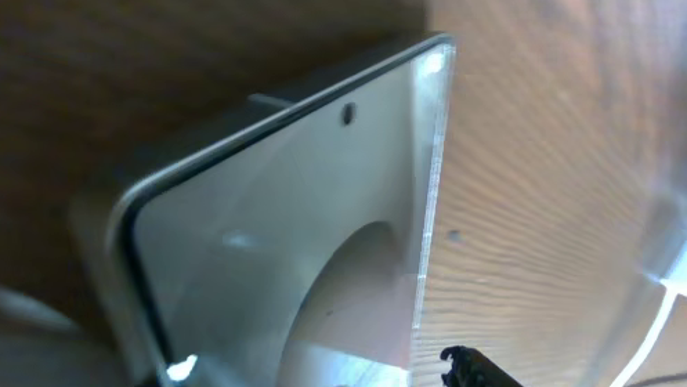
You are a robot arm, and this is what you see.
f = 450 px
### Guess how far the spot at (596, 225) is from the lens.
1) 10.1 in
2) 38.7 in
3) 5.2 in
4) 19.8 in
1

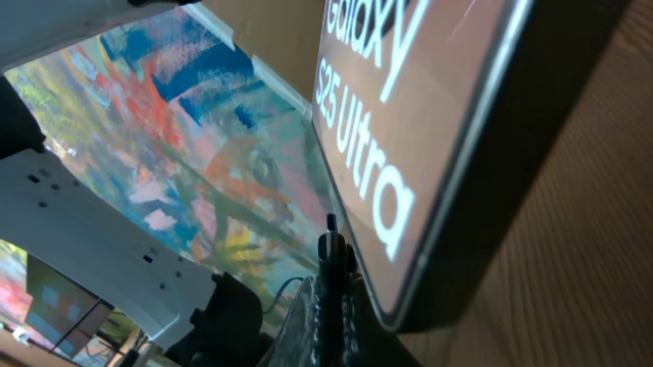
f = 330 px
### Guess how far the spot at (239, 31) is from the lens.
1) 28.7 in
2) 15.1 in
1

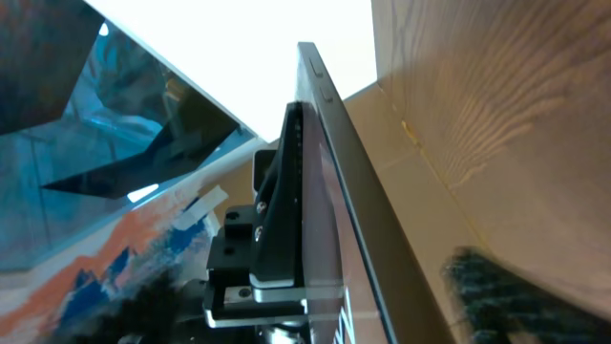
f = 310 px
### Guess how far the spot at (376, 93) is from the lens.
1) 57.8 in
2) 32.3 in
2

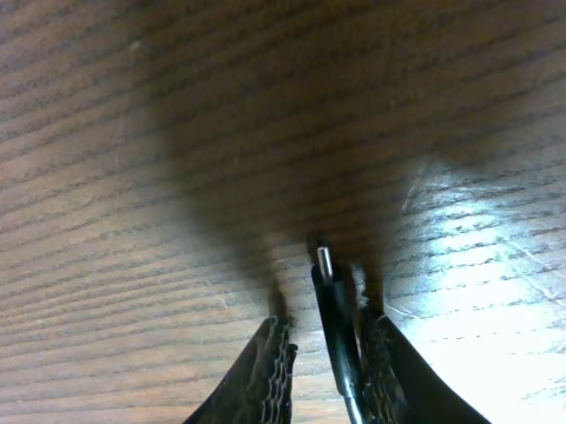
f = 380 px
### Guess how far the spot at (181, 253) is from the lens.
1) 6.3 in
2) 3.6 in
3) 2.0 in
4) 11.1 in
2

